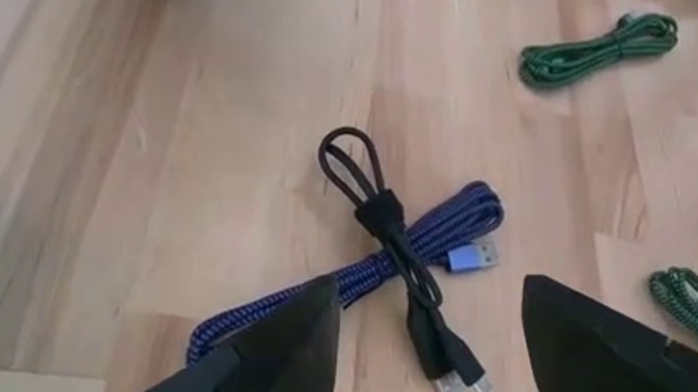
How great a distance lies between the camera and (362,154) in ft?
0.889

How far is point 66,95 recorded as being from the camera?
0.236 m

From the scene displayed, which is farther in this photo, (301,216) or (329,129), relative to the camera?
(329,129)

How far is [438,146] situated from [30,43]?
19.8 centimetres

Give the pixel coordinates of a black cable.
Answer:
(386,214)

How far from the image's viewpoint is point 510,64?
13.27 inches

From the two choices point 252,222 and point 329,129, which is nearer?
point 252,222

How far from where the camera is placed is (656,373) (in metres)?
0.062

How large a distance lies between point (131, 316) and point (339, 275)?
8.3cm

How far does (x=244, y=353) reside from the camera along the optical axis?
0.072m

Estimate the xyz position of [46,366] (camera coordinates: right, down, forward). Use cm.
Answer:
(-10.6, 6.0, 19.1)

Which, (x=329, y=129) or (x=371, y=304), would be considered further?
(x=329, y=129)

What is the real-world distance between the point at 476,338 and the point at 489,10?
222mm

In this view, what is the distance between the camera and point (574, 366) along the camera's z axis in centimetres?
8.0

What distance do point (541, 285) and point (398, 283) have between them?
15.2 centimetres

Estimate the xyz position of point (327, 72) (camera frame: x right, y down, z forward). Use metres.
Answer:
(-0.011, -0.066, 0.286)

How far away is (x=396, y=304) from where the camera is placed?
0.796 feet

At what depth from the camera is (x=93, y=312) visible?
203mm
